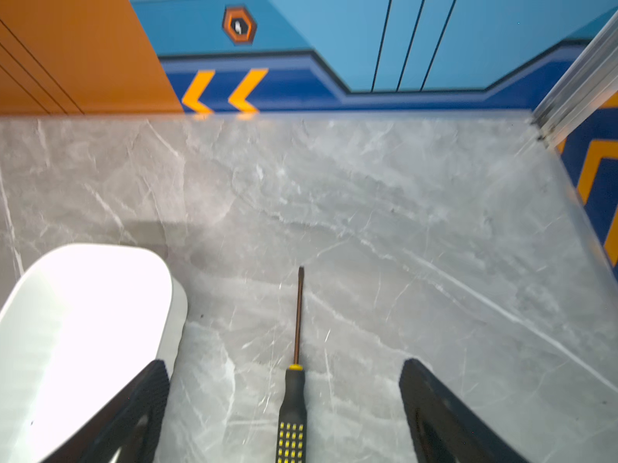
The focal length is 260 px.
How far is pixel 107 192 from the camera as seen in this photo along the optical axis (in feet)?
1.21

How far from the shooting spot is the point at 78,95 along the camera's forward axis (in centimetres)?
43.4

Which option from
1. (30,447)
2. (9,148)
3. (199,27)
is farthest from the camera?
(9,148)

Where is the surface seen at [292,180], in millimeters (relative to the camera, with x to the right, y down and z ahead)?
(-25, -67, 364)

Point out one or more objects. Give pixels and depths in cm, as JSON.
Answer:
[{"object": "screwdriver", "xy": [294, 400], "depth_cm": 23.5}]

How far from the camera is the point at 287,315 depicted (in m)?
0.28

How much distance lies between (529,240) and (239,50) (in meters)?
0.44

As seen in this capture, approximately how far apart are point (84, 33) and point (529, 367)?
0.67 meters

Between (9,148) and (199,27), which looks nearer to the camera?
(199,27)

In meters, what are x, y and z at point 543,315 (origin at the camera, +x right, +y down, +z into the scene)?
(0.237, 0.079, 0.282)

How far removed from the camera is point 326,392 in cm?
25.4

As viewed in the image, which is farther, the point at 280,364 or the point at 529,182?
the point at 529,182

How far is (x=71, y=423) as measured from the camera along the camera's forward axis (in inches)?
9.52

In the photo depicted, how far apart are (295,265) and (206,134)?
25.8cm

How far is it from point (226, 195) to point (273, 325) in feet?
0.58

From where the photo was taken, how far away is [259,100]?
42.9cm

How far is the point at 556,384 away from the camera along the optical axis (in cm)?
25.5

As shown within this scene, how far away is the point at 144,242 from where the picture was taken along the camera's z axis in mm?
329
